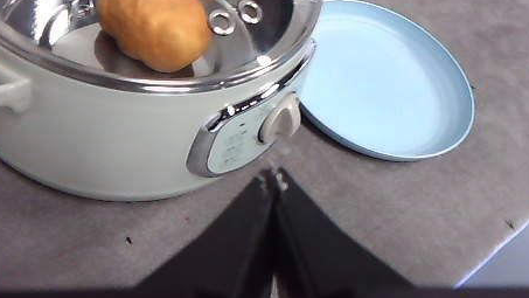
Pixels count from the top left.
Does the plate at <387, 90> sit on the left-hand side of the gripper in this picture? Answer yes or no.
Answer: no
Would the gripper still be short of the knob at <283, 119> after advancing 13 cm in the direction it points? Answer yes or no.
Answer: yes
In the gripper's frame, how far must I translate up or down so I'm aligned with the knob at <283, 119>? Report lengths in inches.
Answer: down: 3 in
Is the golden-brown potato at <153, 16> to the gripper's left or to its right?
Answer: left
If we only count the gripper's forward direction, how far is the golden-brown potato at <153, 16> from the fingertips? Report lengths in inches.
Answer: 9 in
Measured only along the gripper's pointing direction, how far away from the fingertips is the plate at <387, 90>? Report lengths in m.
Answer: 0.37 m
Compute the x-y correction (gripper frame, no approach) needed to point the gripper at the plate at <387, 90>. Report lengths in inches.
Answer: right: 4 in / down: 5 in
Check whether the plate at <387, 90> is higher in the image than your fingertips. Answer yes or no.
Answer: yes
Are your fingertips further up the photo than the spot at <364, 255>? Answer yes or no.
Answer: yes
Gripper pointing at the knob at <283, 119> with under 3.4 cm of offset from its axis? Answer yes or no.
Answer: no
